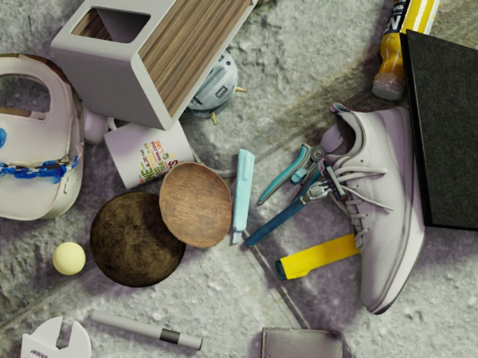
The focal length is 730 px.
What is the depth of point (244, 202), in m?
0.907
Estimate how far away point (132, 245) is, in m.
0.862
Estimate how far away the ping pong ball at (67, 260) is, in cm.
89.7
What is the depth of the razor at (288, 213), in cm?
87.1
